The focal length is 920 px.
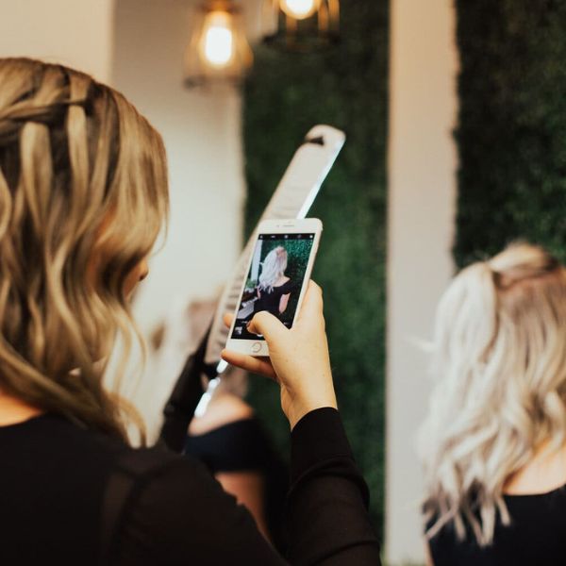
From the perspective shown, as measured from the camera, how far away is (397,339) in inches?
147

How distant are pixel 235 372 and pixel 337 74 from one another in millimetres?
1898

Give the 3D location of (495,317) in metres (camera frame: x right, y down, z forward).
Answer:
(0.47, 0.08, 2.01)

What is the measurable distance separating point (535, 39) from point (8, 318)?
2.60 m

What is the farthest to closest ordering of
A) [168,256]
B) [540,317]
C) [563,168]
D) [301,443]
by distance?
[168,256] > [563,168] > [540,317] > [301,443]

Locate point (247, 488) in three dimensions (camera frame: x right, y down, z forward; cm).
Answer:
(-11, 63, 280)

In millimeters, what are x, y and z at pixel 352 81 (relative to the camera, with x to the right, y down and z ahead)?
(324, -941, 4277)

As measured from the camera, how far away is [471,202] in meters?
3.41

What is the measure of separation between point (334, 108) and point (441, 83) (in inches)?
37.5

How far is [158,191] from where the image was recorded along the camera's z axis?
0.97 m

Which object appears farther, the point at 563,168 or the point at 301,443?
the point at 563,168

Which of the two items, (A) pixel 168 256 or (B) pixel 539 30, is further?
(A) pixel 168 256

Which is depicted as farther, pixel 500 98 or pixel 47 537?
pixel 500 98

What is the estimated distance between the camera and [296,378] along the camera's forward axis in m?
1.07

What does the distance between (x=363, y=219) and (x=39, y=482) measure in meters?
3.44

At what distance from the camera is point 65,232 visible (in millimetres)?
892

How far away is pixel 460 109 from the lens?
3.47 meters

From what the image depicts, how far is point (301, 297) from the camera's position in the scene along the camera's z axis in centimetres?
112

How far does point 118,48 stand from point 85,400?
462 centimetres

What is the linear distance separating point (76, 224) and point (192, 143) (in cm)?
474

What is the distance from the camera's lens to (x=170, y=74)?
17.9 feet

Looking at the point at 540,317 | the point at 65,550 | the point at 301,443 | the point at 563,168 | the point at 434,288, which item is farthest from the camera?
the point at 434,288

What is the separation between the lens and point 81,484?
80 cm
